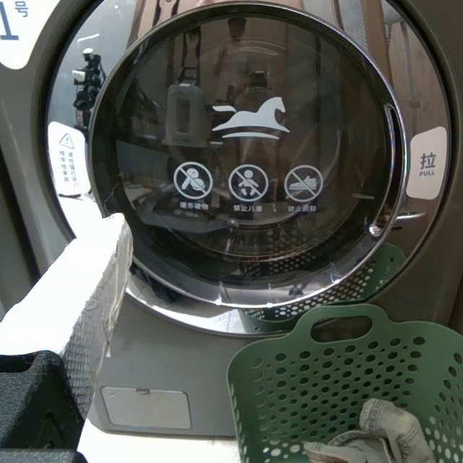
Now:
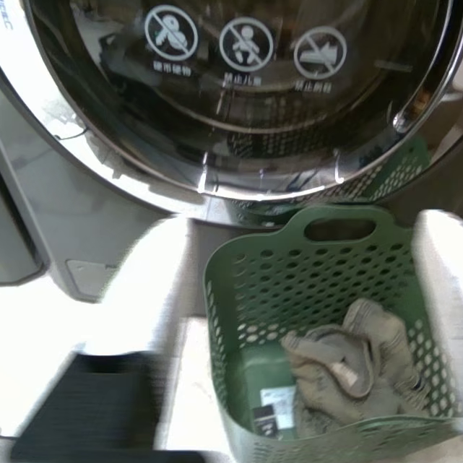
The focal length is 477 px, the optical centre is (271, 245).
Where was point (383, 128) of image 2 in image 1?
[363, 237]
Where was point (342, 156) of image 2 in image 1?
[335, 264]
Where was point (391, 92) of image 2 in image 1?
[364, 211]
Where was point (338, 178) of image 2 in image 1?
[333, 280]
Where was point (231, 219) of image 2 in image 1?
[247, 330]
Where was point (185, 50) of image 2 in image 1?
[203, 191]
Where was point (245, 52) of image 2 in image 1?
[248, 188]
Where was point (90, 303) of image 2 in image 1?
[120, 435]
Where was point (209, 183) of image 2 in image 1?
[226, 297]
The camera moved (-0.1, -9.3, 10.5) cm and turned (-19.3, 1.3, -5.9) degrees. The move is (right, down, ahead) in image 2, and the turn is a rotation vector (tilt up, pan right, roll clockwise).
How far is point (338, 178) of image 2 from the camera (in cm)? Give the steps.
Same point in image 1: (333, 280)
Lens distortion: small
Without the rotation = (333, 280) rotated by (19.3, -1.3, 5.9) degrees = (328, 123)
Disparity in y = 123 - 178 = -55 px
Pixels from centre = 123 - 245 = -122 px
Depth = (focal length * move down - pixels from centre * move ahead) / disparity = (477 * (-9.3) - (-122) * 10.5) / (-55) = (-4436.1 - (-1281)) / (-55) = -3155.1 / (-55) = 57.4 cm
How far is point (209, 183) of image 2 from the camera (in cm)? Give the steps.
Same point in image 1: (226, 297)
Lens distortion: small
Without the rotation = (226, 297) rotated by (19.3, -1.3, 5.9) degrees = (217, 129)
Disparity in y = 129 - 183 = -54 px
Pixels from centre = 129 - 245 = -116 px
Depth = (focal length * move down - pixels from centre * move ahead) / disparity = (477 * (-9.3) - (-116) * 10.5) / (-54) = (-4436.1 - (-1218)) / (-54) = -3218.1 / (-54) = 59.6 cm
